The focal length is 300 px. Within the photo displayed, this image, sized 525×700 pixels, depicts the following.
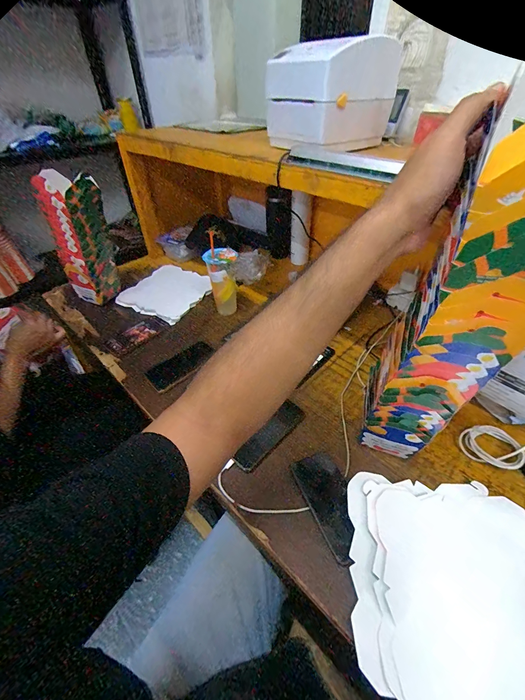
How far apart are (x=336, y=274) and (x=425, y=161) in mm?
112

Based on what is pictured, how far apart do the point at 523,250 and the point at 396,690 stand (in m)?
0.472

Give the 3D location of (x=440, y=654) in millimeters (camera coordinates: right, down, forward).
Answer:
(211, 360, 358)

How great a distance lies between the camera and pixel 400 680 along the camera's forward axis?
341 mm

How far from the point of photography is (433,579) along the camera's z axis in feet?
1.353

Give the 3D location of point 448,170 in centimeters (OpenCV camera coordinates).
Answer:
(15.3, -14.8, 25.0)

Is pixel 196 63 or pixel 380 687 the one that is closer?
pixel 380 687

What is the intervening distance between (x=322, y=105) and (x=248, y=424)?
0.573m

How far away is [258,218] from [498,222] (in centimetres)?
122.5

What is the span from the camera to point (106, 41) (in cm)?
129.3

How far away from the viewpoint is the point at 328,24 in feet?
5.671

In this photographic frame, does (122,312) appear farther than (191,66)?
No

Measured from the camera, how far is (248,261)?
1.040 metres

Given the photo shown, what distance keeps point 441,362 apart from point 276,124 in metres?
0.578

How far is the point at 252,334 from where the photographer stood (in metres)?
0.307

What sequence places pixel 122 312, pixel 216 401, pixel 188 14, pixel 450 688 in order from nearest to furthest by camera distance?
pixel 216 401 → pixel 450 688 → pixel 122 312 → pixel 188 14

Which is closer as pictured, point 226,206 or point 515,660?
point 515,660

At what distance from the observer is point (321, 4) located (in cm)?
166.2

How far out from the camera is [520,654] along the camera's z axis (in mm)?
356

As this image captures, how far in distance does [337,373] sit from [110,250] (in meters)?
0.712

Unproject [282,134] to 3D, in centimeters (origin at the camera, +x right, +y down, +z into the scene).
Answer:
(4.1, -44.7, 62.7)

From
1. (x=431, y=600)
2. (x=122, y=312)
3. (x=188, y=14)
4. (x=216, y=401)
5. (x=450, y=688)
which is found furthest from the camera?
(x=188, y=14)

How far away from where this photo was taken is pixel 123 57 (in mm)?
1301
